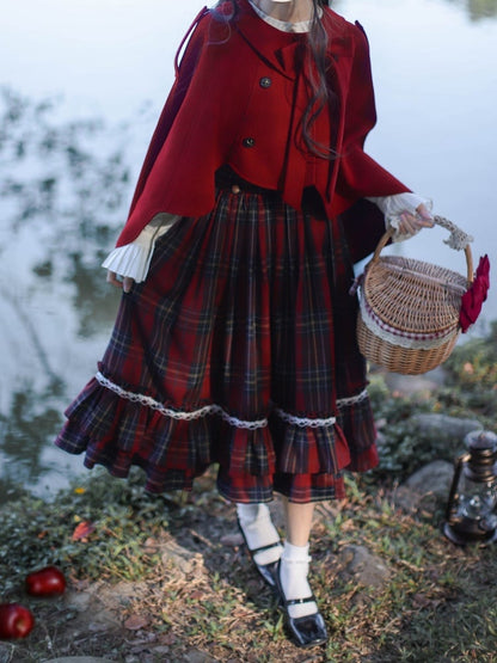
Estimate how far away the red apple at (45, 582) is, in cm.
235.7
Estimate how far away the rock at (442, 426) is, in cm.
310.7
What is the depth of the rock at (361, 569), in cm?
250.8
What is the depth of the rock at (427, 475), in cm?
286.3
